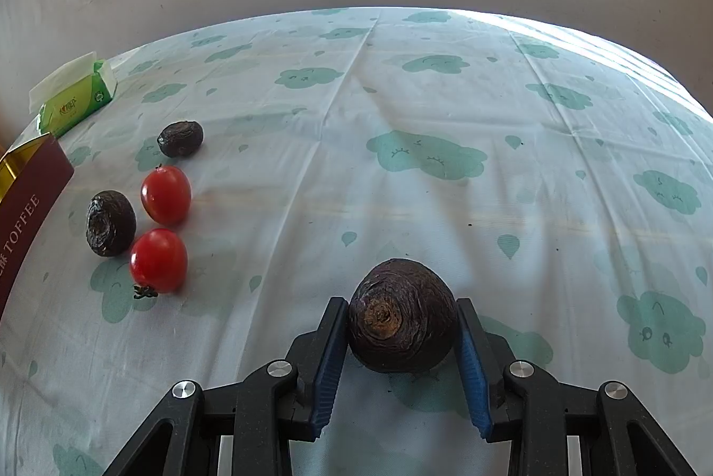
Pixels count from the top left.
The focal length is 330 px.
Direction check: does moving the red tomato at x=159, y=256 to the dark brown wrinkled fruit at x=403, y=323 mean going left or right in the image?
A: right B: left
A
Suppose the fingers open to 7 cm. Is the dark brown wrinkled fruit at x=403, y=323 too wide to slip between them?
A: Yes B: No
B
